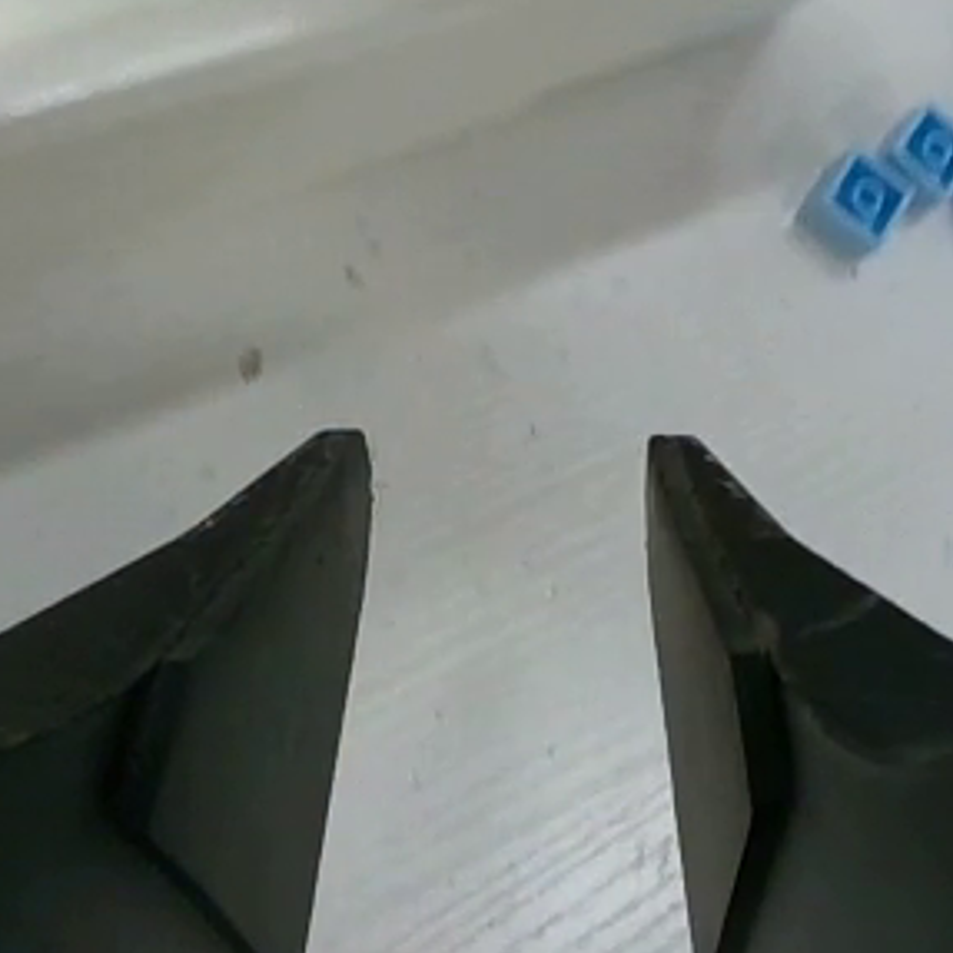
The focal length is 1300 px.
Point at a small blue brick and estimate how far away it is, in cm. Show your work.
Location: (858, 200)
Edges: (828, 244), (886, 163)
Size in the image = √((886 − 828)² + (244 − 163)²) = 100 px
Physical size ≈ 2.0 cm
Depth = focal length × physical size ÷ size in the image = 1300 × 2.0 ÷ 100 = 26.0 cm
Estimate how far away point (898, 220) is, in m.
0.275
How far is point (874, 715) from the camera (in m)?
0.071
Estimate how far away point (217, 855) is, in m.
0.088
